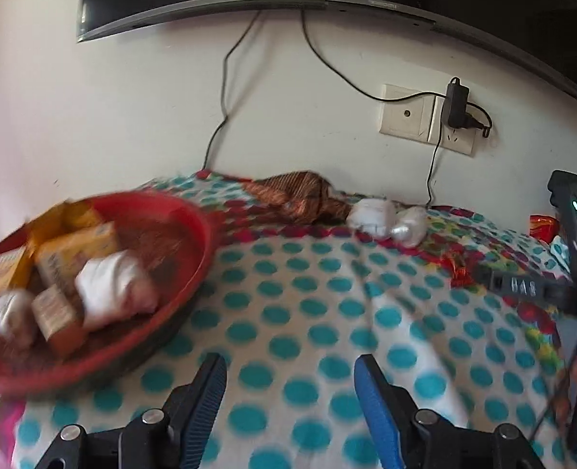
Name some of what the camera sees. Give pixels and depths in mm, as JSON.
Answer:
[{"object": "red tray", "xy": [194, 255], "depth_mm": 305}]

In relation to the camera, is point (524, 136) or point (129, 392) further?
point (524, 136)

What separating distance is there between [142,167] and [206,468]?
1.844 ft

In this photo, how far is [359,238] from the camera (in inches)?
14.37

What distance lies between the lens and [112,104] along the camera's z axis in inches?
18.95

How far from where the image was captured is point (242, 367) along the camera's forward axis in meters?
0.191

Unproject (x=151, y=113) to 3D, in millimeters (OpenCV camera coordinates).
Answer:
(-256, -238, 488)

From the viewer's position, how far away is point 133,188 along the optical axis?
568mm

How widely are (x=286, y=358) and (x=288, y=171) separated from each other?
369 mm

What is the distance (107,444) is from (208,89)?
516 millimetres

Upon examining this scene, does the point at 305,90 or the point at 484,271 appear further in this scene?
the point at 305,90

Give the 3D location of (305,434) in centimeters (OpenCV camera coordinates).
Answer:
(1.0, 11.9, 14.8)

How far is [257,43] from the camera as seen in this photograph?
409mm

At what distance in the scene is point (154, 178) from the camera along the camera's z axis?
55.2 centimetres

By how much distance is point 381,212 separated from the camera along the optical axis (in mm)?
352

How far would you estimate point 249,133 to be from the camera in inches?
19.26

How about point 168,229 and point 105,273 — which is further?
point 168,229

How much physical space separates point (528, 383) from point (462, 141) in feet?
1.282
